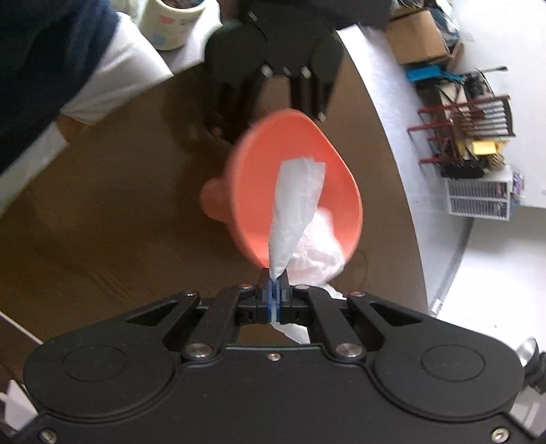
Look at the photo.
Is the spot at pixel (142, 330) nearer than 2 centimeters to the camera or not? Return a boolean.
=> False
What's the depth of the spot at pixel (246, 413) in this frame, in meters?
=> The depth is 0.037 meters.
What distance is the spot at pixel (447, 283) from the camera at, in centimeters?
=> It's 286.6 centimeters away.
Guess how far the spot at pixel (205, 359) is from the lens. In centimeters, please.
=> About 5.1 centimeters from the camera.
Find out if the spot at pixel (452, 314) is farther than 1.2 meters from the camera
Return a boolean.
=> True
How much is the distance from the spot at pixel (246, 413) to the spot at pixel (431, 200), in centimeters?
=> About 285.4 centimeters.
